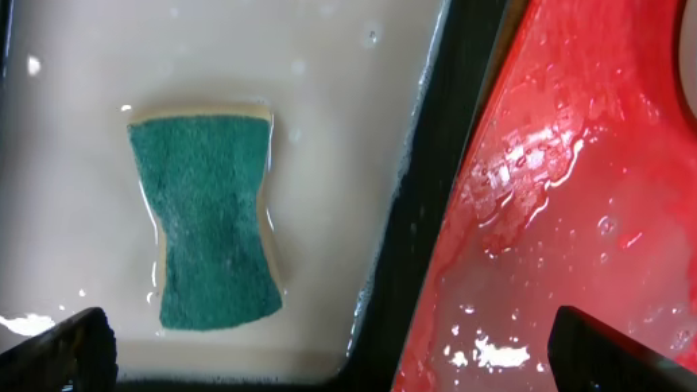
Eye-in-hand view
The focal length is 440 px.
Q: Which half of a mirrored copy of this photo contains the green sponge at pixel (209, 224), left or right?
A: Right
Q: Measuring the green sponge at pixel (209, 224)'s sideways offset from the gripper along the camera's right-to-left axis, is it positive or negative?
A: Positive
